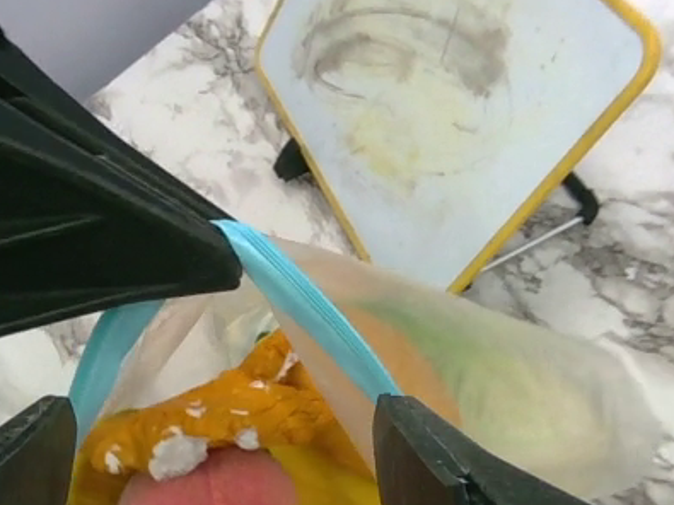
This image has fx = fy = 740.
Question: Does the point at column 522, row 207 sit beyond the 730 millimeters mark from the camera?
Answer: No

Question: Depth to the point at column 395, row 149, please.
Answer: 484 millimeters

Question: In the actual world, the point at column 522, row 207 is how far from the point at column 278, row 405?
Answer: 208 millimeters

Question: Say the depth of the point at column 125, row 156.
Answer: 176 millimeters

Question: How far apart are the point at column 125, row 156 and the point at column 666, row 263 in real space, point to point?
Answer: 398 millimeters

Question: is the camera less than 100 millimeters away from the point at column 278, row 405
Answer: No

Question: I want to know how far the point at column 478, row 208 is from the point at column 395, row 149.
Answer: 82 millimeters

